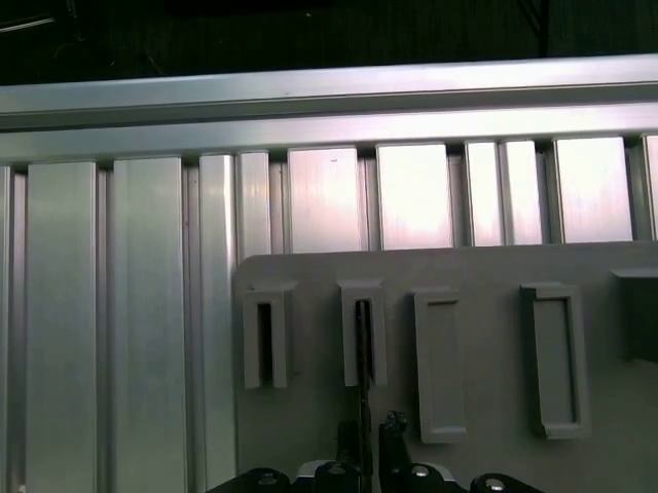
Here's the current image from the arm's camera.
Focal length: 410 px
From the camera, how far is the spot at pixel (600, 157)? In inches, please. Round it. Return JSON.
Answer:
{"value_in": 7}
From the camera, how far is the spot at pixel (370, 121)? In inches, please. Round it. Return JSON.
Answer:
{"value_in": 7}
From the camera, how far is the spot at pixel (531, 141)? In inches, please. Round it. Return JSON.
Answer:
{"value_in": 7}
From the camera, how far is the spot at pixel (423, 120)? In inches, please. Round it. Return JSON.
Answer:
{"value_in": 7}
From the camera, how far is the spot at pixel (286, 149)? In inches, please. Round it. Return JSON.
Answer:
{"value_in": 7}
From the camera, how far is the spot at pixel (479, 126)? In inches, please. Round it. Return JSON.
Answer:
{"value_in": 7}
